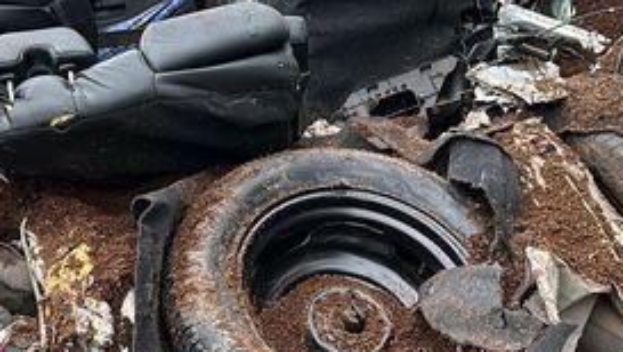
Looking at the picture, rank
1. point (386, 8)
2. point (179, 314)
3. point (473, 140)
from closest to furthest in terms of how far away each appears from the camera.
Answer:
point (179, 314), point (473, 140), point (386, 8)

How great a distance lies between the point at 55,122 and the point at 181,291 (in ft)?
1.55

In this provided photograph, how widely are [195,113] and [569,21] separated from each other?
214 cm

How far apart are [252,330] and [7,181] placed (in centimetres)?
95

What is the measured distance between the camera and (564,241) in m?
2.79

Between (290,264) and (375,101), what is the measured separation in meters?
0.96

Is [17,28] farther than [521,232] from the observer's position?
Yes

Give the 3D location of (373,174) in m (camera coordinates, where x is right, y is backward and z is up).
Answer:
(0.14, -2.96, 0.00)

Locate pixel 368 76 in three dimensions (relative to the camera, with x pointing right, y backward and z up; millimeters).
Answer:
(168, -3842, 294)

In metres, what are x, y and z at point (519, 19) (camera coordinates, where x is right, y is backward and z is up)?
(0.74, -4.64, 0.56)

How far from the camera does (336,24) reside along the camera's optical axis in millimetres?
3677

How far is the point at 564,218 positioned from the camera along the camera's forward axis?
2864 mm

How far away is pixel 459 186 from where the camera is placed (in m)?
2.98

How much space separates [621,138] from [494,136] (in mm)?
421

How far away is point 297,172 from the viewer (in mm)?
2925

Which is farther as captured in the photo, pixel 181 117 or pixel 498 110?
pixel 498 110

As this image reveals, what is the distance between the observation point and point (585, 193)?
296 cm

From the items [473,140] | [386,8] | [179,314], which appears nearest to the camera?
[179,314]

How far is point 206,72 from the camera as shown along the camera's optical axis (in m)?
2.80

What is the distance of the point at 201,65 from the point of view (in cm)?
281

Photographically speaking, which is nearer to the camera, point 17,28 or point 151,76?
point 151,76

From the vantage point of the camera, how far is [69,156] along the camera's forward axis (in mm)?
2913

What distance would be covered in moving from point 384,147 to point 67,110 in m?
0.86
